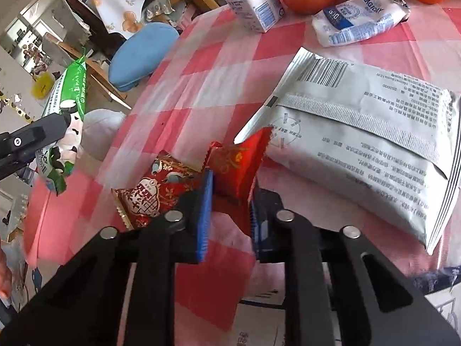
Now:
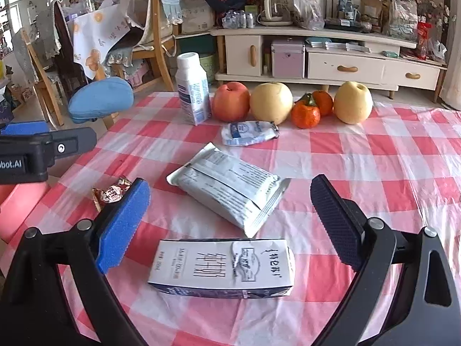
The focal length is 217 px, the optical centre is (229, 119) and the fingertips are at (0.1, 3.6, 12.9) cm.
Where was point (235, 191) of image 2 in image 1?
[396, 145]
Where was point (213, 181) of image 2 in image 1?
[340, 129]
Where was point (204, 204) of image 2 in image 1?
[326, 185]
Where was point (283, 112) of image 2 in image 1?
out of view
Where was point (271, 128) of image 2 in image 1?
[394, 4]
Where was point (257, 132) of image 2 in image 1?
[375, 13]
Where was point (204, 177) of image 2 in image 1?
[315, 124]
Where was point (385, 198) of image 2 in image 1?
out of view
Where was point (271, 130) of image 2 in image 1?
[396, 7]
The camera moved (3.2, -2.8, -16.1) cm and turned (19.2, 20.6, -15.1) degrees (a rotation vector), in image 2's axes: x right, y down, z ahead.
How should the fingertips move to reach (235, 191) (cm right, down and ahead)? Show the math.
Same point in image 1: (396, 145)
Lens distortion: noticeable, but triangulation still works here
Corrected for the turn = (396, 145) rotated by (-19.2, -20.6, 15.1) degrees = (287, 245)
Shift in y = 245 - 191 = 54 px
Pixels from centre = 245 - 119 = 126 px
Depth = (focal length * move down - pixels from centre * move ahead) / shift = (217 * (-2.8) - 126 * (-16.1)) / 54 = (-607.6 - (-2028.6)) / 54 = 1421 / 54 = 26.3 cm
Right of the camera ≈ 0.8 cm
Down from the camera ≈ 9.0 cm
From the fingertips = (right, down, depth) - fingertips = (0.8, 9.0, 26.3) - (0.1, 3.6, 12.9) = (0.7, 5.4, 13.4) cm
Would closing now pinch that exact spot? no
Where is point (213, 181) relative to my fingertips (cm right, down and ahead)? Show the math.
Same point in image 1: (340, 129)
Lens distortion: noticeable, but triangulation still works here
Corrected for the turn = (340, 129) rotated by (-19.2, -20.6, 15.1) degrees = (244, 220)
Shift in y = 220 - 181 = 39 px
Pixels from centre = 220 - 119 = 101 px
Depth = (focal length * move down - pixels from centre * move ahead) / shift = (217 * (-2.8) - 101 * (-16.1)) / 39 = (-607.6 - (-1626.1)) / 39 = 1018.5 / 39 = 26.1 cm
Right of the camera = (x - centre x) * depth / focal length = (213 - 229) * 26.1 / 217 = -1.9 cm
Down from the camera = (y - centre y) * depth / focal length = (181 - 119) * 26.1 / 217 = 7.5 cm
From the fingertips = (right, down, depth) - fingertips = (-1.9, 7.5, 26.1) - (0.1, 3.6, 12.9) = (-2.0, 3.9, 13.2) cm
Would closing now pinch that exact spot? no
